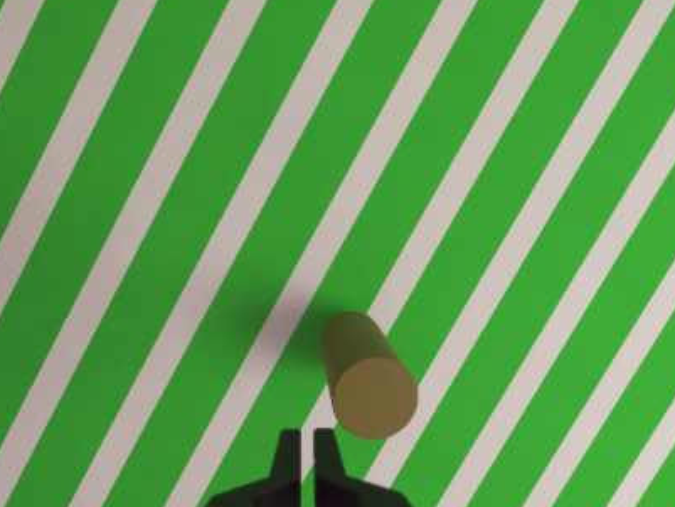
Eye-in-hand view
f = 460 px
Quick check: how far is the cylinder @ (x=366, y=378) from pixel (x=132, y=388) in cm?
Somewhere around 12.9 cm.
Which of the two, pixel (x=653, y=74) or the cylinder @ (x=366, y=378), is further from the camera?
Pixel (x=653, y=74), I'd say.
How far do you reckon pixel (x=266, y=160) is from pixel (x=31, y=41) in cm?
Just about 11.8 cm.
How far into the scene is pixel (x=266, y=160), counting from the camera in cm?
21.9 cm from the camera.
